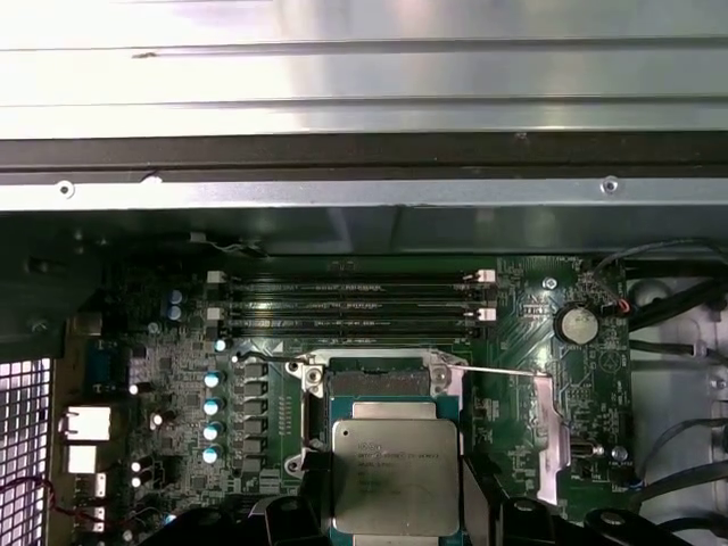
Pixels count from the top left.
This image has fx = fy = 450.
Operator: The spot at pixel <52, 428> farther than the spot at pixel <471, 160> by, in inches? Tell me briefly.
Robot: 4.4 in behind.
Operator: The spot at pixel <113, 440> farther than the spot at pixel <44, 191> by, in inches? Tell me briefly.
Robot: 5.0 in behind.
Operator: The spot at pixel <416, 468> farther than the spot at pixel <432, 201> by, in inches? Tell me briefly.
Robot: 1.6 in behind.
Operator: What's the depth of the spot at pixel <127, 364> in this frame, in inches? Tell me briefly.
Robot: Estimated at 10.2 in.
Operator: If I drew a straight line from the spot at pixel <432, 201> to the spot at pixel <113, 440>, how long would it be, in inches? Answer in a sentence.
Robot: They're about 8.9 in apart.
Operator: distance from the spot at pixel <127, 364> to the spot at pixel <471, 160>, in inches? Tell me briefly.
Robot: Somewhere around 9.2 in.
